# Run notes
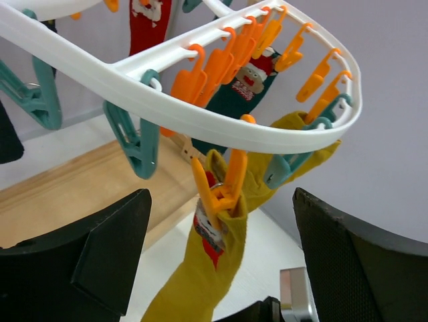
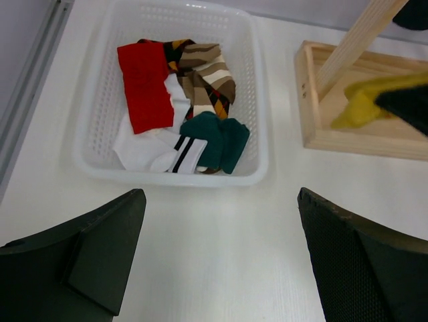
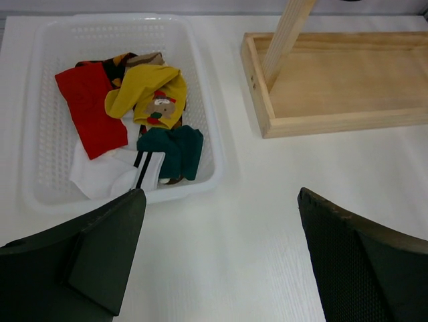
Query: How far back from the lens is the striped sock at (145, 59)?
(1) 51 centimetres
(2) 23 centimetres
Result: 1
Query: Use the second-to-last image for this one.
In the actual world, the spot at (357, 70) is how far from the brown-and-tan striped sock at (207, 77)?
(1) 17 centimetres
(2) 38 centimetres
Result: 2
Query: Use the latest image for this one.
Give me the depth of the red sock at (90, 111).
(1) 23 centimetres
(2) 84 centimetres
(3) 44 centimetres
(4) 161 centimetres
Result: 3
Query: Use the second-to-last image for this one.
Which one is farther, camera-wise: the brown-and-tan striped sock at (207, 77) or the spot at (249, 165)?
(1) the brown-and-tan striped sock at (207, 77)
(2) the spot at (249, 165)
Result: 1
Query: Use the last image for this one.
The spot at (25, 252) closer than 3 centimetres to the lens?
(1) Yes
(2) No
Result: 2
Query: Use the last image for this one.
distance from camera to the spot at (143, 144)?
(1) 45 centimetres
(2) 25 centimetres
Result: 1
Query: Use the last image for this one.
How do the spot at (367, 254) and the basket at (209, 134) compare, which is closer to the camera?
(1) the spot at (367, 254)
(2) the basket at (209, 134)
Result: 1
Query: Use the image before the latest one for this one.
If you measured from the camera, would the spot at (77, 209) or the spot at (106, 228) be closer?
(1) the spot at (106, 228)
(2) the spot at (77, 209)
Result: 1
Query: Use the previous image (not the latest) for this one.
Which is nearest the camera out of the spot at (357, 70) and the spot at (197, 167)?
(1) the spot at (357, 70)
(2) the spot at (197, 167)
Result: 2
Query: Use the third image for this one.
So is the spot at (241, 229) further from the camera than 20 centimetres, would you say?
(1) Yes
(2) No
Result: 1
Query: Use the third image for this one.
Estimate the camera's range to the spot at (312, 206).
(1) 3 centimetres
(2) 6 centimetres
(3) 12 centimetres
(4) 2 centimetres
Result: 3
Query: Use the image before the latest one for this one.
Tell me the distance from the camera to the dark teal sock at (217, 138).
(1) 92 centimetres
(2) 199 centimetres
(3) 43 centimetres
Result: 3
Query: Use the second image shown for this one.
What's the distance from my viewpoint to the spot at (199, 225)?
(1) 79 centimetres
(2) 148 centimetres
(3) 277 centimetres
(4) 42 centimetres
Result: 4
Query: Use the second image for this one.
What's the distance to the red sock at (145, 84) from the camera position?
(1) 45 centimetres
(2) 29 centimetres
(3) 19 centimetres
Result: 1
